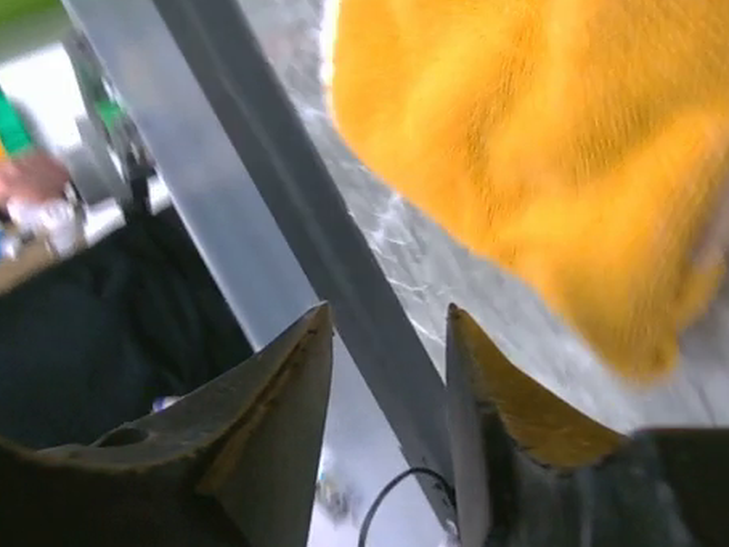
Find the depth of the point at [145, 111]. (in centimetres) around 66.9 cm
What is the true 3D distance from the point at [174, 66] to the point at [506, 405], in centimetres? around 43.6 cm
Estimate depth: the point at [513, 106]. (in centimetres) around 13.7 cm
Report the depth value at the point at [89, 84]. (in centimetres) around 86.1 cm
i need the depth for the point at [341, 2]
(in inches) around 7.0 in
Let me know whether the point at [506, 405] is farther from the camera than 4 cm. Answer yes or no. yes
